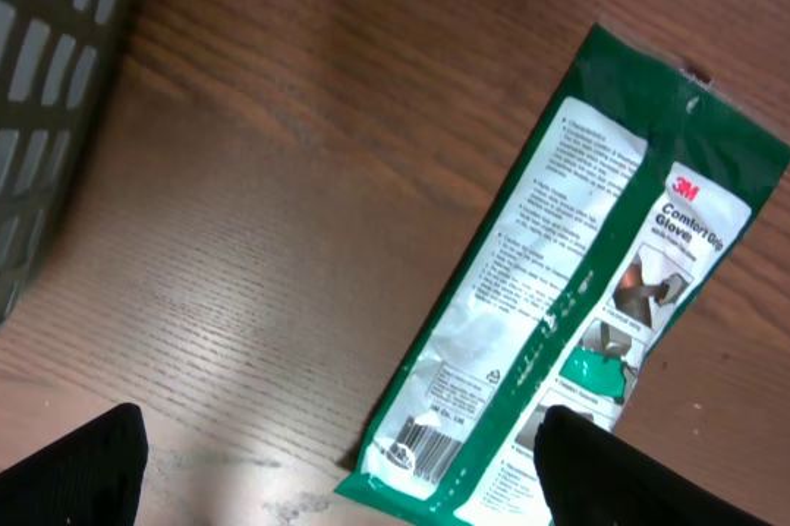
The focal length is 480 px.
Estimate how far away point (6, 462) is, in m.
0.287
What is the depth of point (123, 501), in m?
0.091
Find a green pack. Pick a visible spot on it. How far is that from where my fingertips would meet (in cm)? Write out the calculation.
Where the fingertips would meet: pixel (332, 431), depth ≈ 9.5 cm
Green pack: pixel (554, 277), depth ≈ 26.1 cm
Ahead = object depth - fingertip depth = 26.1 - 9.5 = 16.6 cm
Right of the fingertips ≈ 12.0 cm
Down from the fingertips ≈ -2.5 cm
Straight-line distance = √(ahead² + right² + down²) = √(16.6² + 12.0² + (-2.5)²) = 20.6 cm
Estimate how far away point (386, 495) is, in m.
0.287
